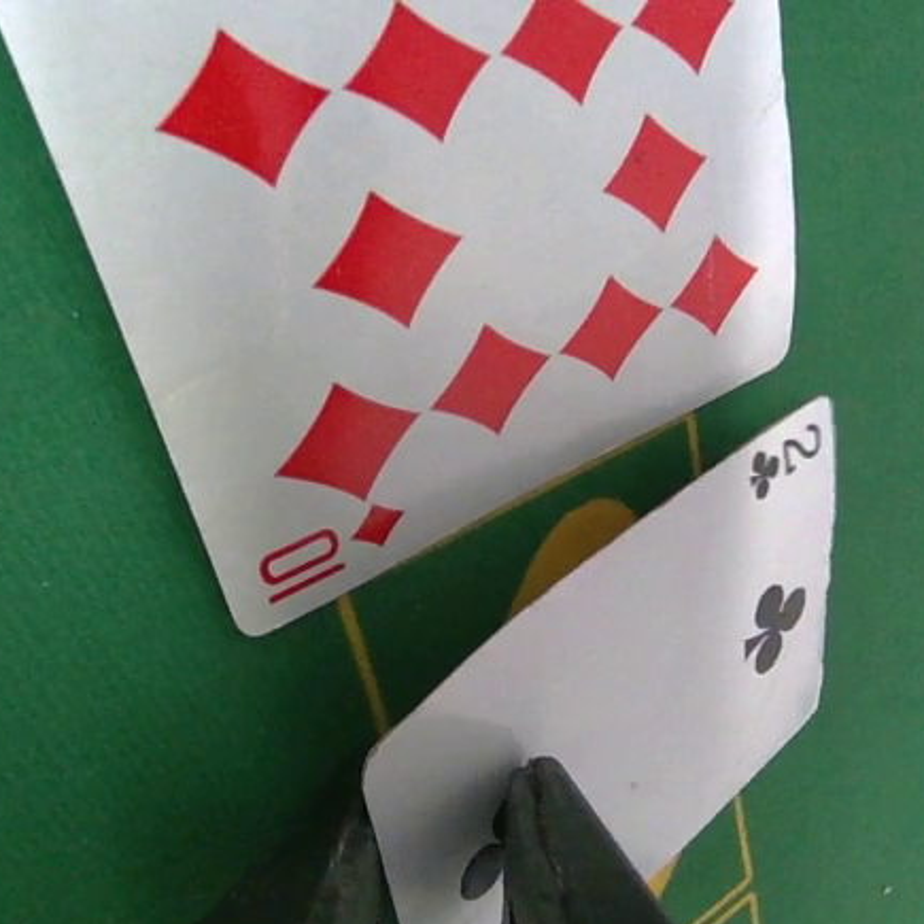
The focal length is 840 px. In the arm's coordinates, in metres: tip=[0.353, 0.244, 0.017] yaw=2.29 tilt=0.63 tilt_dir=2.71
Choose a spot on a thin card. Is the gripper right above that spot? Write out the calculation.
Thin card: at (428, 249)
Going straight down, the gripper lands at: (455, 788)
Gap right in the image ≈ -0.001 m
Gap up in the image ≈ 0.059 m
Image right, in the arm's axes = (cos(yaw), sin(yaw)) = (cos(2.29), sin(2.29)) = (-0.659, 0.752)
Image up, in the arm's axes = (-sin(yaw), cos(yaw)) = (-0.752, -0.659)
Move = gap right · image right + gap up · image up = -0.001 · (-0.659, 0.752) + 0.059 · (-0.752, -0.659) = (-0.044, -0.040) m
Target = tip + move = (0.353, 0.244) + (-0.044, -0.040) = (0.309, 0.204) m
Distance to move = √((-0.044)² + (-0.040)²) = 0.059 m
Lined up (within 0.02 m)? 0.059 ≥ 0.02, so no
